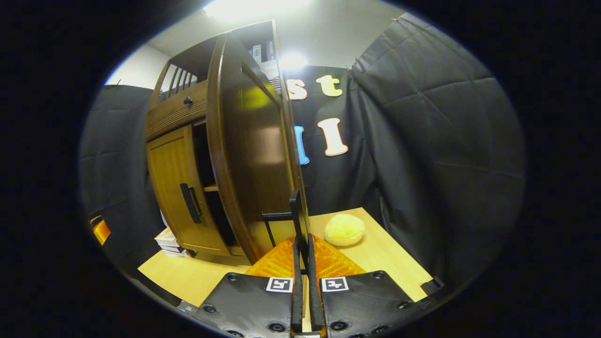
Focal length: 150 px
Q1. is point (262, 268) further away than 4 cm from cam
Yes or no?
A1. yes

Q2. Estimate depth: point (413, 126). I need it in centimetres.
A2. 55 cm, roughly.

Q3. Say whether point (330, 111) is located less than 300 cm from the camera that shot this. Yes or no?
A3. yes

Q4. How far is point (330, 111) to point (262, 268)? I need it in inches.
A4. Roughly 48 in in a straight line.

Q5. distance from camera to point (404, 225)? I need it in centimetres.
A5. Estimated at 73 cm.

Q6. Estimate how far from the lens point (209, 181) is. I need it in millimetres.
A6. It's roughly 421 mm from the lens.

